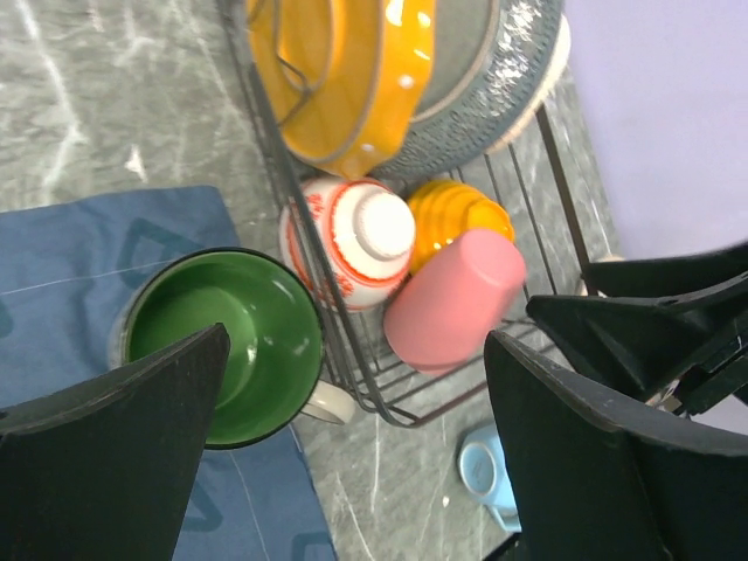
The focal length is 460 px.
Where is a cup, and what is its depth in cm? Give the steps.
Location: (440, 318)
Edges: (404, 361), (507, 240)
Size in the image = √((507 - 404)² + (361 - 240)²) = 159 px
Actual size ≈ 12.0 cm
Depth = focal length · actual size / size in the image = 460 · 12.0 / 159 = 34.7 cm
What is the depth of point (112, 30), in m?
0.322
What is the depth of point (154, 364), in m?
0.107
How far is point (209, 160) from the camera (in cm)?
34.8
